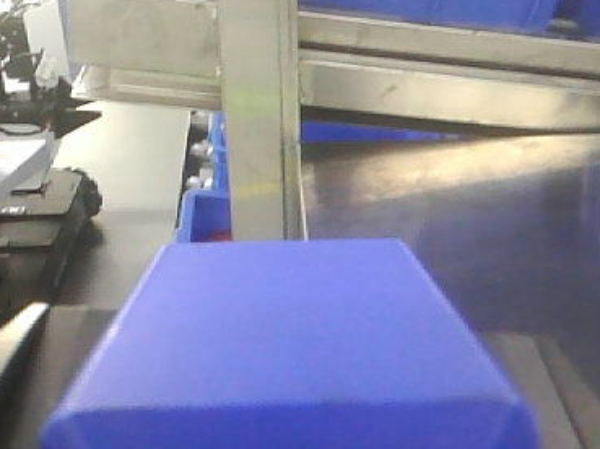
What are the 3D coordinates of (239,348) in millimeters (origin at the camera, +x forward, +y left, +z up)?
(82, 6, -13)

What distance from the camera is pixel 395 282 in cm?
10.2

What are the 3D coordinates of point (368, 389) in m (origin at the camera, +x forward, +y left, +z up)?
(0.073, -0.006, -0.015)

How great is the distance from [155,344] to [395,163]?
0.571 metres

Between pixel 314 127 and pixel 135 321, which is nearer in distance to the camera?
pixel 135 321

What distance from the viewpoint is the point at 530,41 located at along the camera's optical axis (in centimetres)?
69.4

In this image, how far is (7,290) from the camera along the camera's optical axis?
1.420 metres

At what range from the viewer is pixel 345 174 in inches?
24.65

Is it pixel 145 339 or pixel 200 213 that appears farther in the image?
pixel 200 213

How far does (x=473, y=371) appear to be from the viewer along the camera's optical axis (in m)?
0.076

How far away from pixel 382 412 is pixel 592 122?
678 millimetres

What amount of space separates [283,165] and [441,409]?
605mm

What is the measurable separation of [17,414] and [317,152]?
0.577 metres

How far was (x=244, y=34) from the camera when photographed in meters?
0.612

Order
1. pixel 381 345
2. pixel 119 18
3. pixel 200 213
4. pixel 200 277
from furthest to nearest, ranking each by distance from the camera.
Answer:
1. pixel 200 213
2. pixel 119 18
3. pixel 200 277
4. pixel 381 345

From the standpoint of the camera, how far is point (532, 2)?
2.488ft

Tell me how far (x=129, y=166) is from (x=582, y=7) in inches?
58.31

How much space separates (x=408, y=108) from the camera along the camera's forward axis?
0.668m

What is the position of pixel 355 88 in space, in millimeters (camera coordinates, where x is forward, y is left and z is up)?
(655, -45, 111)

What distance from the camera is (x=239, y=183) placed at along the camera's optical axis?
667 millimetres

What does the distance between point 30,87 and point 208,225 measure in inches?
14.23

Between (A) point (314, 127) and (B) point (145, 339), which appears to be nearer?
(B) point (145, 339)

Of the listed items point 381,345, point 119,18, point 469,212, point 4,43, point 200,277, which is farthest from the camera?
point 4,43
